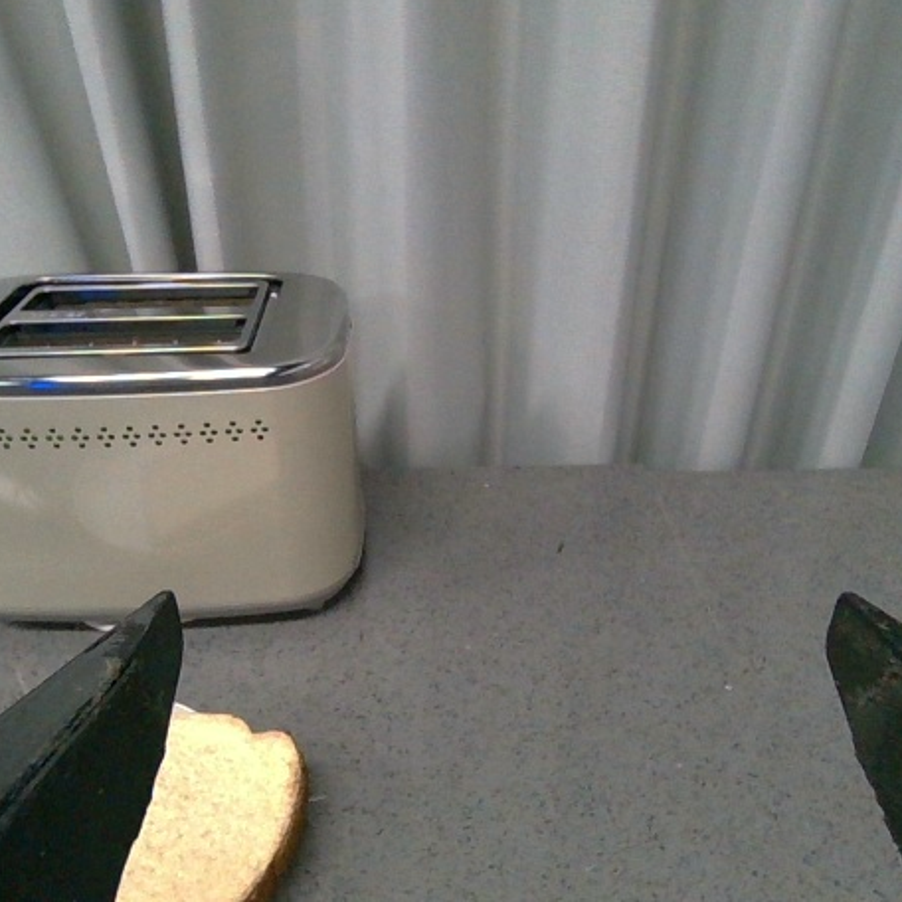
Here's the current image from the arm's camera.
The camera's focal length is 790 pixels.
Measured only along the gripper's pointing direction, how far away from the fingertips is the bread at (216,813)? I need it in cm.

In the pointing direction, the distance still to close between the jaws and the bread at (216,813) is 14.2 cm.

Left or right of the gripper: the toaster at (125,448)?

For alignment with the toaster at (125,448), the direction of travel is left.

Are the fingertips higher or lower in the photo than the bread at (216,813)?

In the photo, the fingertips appear higher than the bread at (216,813).

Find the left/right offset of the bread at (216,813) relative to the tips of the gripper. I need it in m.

The side-to-side move that centers the gripper on the bread at (216,813) is 0.101 m left.

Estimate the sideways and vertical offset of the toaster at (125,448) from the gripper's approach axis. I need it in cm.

The in-plane displacement from the gripper axis to the toaster at (125,448) amounts to 16.7 cm left and 14.3 cm down.

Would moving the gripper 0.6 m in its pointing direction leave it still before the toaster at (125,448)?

no

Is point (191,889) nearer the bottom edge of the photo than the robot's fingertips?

Yes.

